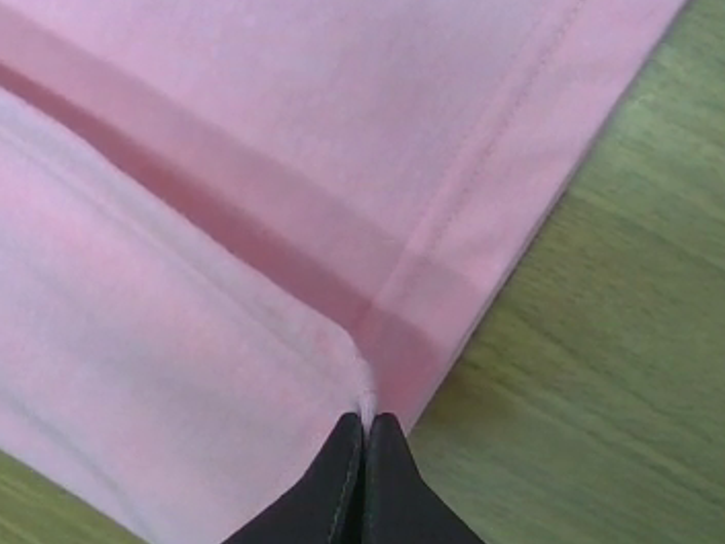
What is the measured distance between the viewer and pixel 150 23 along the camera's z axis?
0.606 feet

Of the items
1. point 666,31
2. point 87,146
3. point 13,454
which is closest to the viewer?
point 666,31

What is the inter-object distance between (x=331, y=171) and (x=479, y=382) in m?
0.060

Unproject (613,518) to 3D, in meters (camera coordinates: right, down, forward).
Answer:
(0.062, 0.061, 0.194)

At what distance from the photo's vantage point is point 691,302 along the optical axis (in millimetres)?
181

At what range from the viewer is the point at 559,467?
193 millimetres

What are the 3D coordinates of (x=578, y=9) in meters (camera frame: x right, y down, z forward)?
(0.045, -0.055, 0.171)

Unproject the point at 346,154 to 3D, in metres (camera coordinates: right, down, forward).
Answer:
(-0.004, -0.026, 0.185)

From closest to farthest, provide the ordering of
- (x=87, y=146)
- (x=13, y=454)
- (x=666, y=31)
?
(x=666, y=31)
(x=87, y=146)
(x=13, y=454)

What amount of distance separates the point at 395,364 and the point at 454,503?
0.130 ft

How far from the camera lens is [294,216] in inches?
7.45

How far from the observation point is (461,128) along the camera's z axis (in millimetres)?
180

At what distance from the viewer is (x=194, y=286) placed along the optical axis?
0.630 ft

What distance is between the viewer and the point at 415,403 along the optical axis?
0.636 ft

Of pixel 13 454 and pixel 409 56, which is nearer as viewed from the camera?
pixel 409 56

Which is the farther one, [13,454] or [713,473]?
[13,454]

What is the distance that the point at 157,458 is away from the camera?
20.4 cm

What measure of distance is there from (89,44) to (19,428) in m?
0.098

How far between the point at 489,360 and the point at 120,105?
0.103 meters

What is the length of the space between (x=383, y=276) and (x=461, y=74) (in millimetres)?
48

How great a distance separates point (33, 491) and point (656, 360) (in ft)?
0.538

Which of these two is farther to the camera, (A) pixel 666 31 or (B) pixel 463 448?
(B) pixel 463 448

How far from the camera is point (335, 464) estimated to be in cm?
11.6
